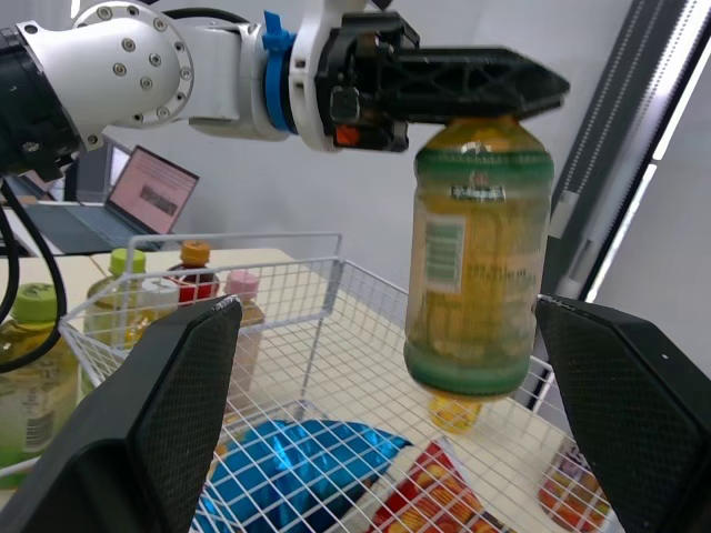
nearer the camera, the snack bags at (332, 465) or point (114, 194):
The snack bags at (332, 465)
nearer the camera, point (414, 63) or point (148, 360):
Point (148, 360)
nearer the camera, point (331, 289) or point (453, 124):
Point (453, 124)
